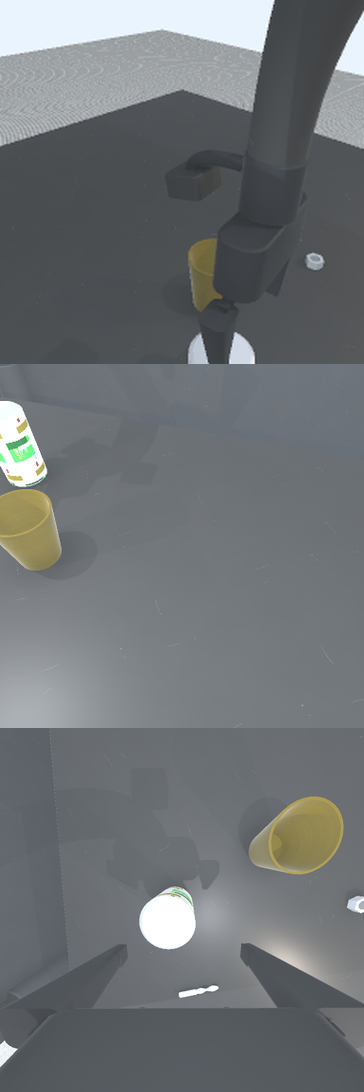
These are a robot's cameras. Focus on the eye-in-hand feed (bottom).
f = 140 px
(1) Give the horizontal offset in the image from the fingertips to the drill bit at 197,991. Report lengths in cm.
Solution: It's 3 centimeters right.
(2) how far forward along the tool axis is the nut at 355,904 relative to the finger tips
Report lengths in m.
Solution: Estimated 0.13 meters.
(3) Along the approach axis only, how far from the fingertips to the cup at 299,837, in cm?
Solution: 11 centimeters more.
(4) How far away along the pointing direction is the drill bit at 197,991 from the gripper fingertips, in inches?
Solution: Around 6 inches forward.
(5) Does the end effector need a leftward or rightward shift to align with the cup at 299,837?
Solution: Right, as far as I can tell.
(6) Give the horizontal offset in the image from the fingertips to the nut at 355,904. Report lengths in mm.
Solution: 308 millimeters right, approximately.
